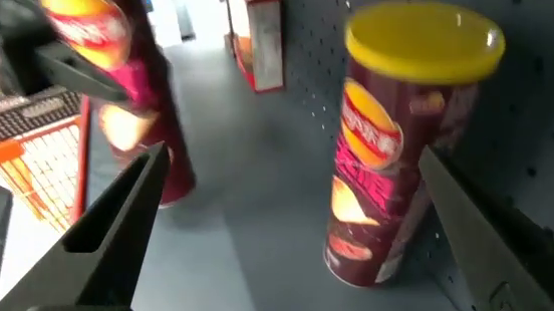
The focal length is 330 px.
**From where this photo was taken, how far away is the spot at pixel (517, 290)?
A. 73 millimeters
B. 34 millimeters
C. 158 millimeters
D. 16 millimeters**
A.

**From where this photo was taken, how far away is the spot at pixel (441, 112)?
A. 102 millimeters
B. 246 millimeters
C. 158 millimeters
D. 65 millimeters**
C.

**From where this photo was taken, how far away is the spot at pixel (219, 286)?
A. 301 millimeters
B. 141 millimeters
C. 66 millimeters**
A.

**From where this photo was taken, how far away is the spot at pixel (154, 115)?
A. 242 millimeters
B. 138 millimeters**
A.

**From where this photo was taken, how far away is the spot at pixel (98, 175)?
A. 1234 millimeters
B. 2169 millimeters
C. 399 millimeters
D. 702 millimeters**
C.

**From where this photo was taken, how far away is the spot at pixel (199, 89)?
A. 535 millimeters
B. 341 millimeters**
A.

